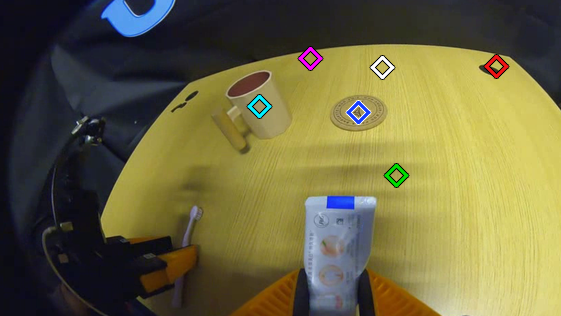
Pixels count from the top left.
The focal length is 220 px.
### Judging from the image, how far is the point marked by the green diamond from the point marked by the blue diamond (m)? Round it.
0.14 meters.

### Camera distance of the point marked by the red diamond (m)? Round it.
0.27 meters.

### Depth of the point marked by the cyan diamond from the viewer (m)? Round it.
0.33 meters.

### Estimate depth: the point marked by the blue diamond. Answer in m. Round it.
0.32 meters.

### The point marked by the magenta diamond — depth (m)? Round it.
0.53 meters.

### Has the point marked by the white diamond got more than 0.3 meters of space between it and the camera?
Yep.

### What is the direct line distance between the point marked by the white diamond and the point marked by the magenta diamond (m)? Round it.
0.21 meters.

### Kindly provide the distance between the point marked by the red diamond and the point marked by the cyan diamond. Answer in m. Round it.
0.53 meters.

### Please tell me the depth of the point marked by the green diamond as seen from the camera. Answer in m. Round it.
0.23 meters.

